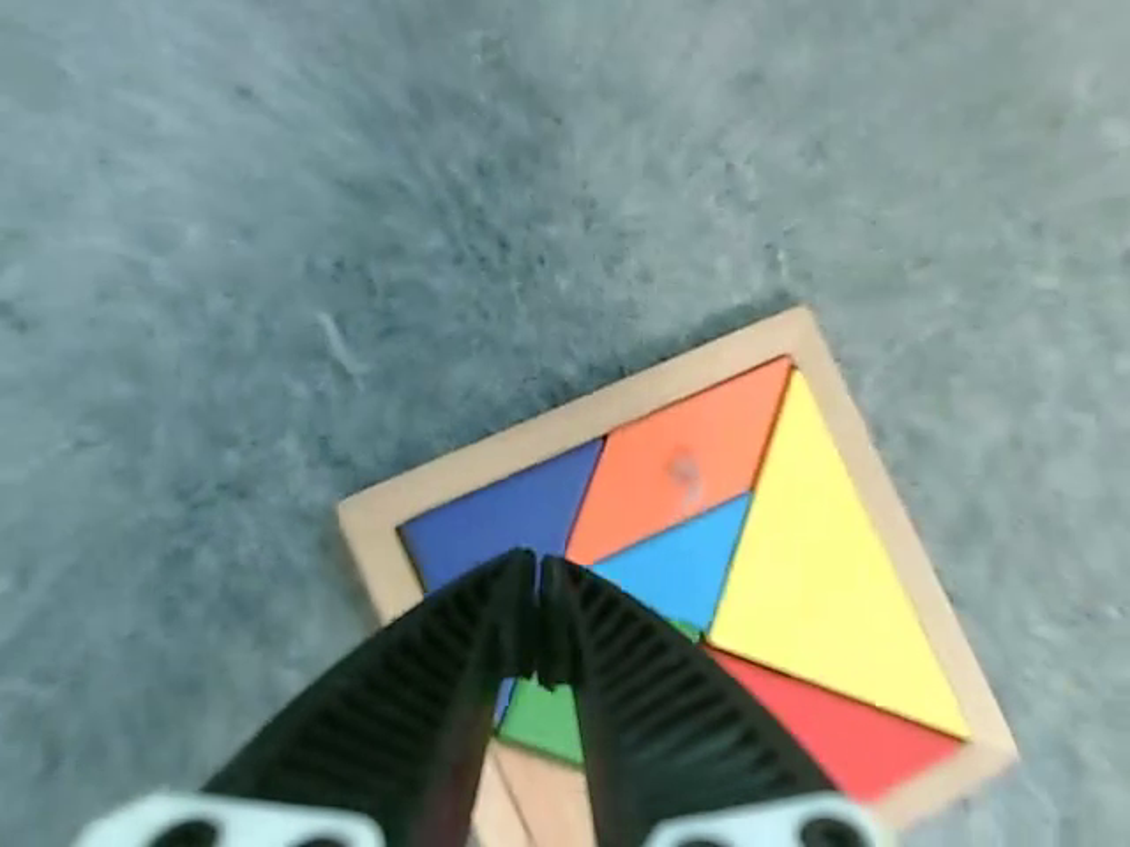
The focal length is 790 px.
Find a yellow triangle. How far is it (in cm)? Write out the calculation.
Location: (814, 607)
Edge pixels: (708, 636), (885, 552)
Apparent span = √((885 - 708)² + (636 - 552)²) = 196 px
Physical span ≈ 4.8 cm
Distance = focal length · physical span / apparent span = 790 · 4.8 / 196 = 19.3 cm
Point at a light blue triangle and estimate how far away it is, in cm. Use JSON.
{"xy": [673, 572], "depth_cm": 17.9}
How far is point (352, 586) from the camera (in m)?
0.18
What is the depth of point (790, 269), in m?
0.21
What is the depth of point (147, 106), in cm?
18.0
